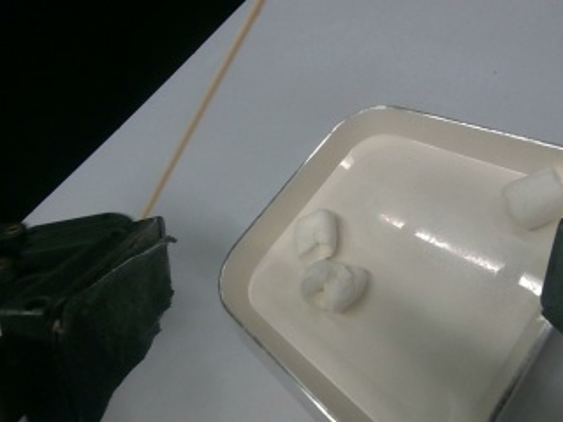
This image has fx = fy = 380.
Operator: depth from camera for the surface at [414, 294]
[mm] No need to be exact. Just the number.
Robot: 173
Operator: Please compute the straight-line distance between the surface at [451, 366] and the surface at [382, 95]. [mm] No need to be exact. Just the number.
Robot: 181
Operator: Along the optical axis, what's the offset from the surface at [521, 375] to the surface at [442, 192], in mm? No need to be exact. Just the number.
Robot: 73
